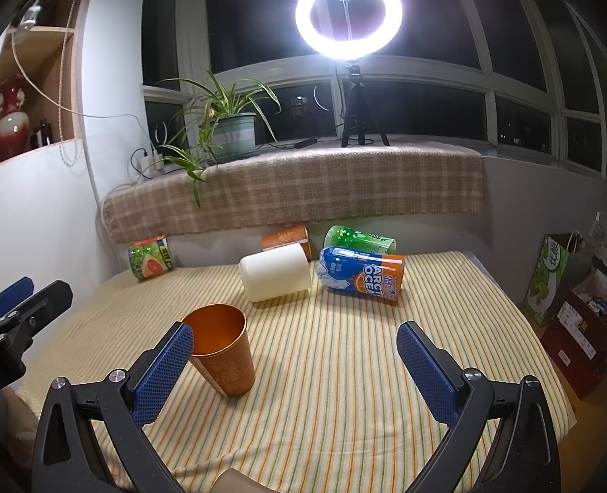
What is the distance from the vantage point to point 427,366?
7.2 centimetres

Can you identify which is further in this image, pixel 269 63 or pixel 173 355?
pixel 269 63

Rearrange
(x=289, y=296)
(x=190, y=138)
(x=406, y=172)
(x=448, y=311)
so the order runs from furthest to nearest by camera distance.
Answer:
(x=190, y=138) > (x=406, y=172) > (x=289, y=296) > (x=448, y=311)

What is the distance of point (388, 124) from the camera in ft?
3.477

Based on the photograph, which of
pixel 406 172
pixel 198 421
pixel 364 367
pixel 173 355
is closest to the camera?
pixel 173 355

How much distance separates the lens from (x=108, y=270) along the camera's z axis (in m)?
0.527

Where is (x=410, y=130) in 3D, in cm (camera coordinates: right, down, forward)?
(54.9, -59.0, 106.2)

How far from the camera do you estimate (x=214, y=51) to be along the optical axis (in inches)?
35.80

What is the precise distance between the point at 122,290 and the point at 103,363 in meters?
0.224

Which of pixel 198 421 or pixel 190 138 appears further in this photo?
pixel 190 138

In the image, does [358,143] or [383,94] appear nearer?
[358,143]

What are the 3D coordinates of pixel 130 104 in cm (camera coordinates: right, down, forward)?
(-57.9, -48.7, 56.4)

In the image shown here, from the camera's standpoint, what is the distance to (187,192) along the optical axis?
1.530 ft

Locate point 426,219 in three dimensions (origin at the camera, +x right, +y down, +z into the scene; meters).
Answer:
(0.252, -0.055, 0.456)

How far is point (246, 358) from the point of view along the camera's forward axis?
0.676ft

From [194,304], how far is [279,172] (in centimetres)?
27.9

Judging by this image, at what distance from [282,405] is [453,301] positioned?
27.3cm

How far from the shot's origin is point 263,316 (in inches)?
13.18

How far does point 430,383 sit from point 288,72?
124.2cm

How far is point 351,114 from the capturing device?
1.548 ft

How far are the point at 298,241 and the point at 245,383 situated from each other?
0.271m

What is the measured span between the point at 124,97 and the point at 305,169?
69.3 centimetres

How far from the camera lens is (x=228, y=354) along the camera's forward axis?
0.183 meters
